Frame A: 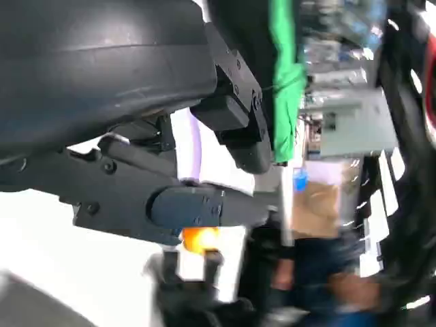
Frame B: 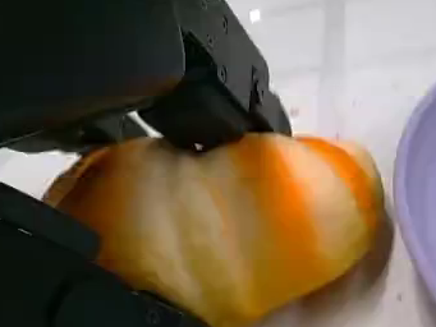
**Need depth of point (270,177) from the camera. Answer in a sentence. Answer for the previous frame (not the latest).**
The distance from the camera to point (270,177) is 1.142 m.

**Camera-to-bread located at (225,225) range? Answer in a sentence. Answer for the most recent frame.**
The distance from the camera to the bread located at (225,225) is 0.127 m.

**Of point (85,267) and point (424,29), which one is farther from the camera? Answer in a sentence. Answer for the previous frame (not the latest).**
Seen from the camera, of point (424,29) and point (85,267) the further one is point (424,29).

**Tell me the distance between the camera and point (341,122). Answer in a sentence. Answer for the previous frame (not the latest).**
The photo places point (341,122) at a depth of 1.463 m.

